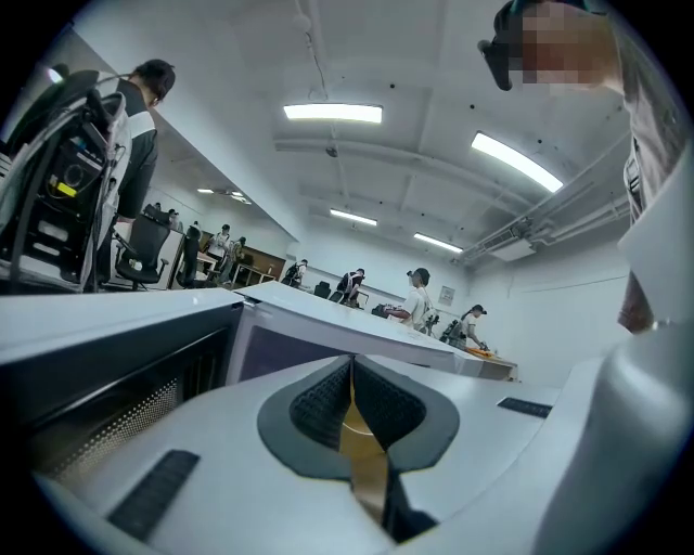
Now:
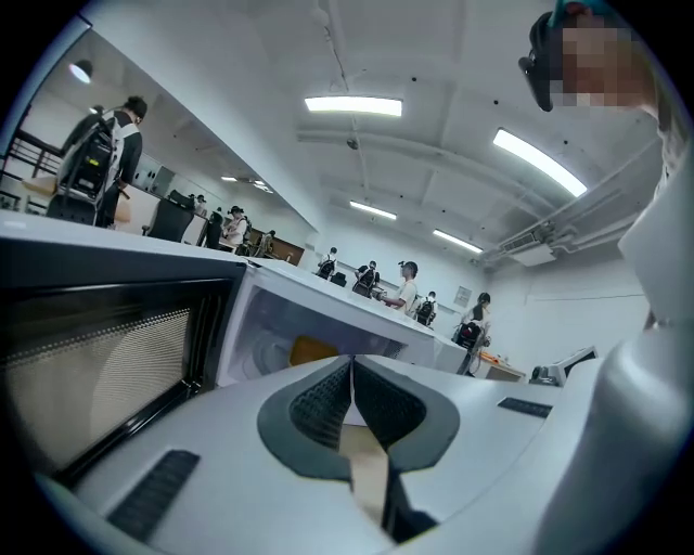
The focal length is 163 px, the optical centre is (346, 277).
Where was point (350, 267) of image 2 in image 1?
[334, 275]
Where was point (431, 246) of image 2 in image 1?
[412, 249]
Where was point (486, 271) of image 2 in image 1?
[467, 269]
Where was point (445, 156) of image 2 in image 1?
[422, 161]
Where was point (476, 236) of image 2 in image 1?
[456, 237]
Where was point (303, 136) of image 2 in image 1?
[281, 145]
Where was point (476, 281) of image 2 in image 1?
[458, 279]
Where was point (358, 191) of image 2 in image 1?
[337, 199]
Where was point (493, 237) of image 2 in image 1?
[472, 237]
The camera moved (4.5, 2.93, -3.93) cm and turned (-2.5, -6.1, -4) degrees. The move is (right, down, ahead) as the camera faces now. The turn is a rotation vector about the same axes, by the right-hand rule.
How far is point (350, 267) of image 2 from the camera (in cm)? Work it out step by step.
Same point in image 1: (334, 275)
Lens distortion: small
Corrected for the turn = (334, 275) rotated by (2.5, 6.1, 4) degrees = (352, 268)
Disparity in x = 352 - 350 = 2 px, too small to triangulate
Depth by eye ≈ 489.0 cm
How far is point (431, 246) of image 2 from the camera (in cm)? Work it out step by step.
Same point in image 1: (412, 249)
Lens distortion: small
Corrected for the turn = (412, 249) rotated by (2.5, 6.1, 4) degrees = (436, 246)
Disparity in x = 436 - 431 = 5 px, too small to triangulate
Depth by eye ≈ 448.3 cm
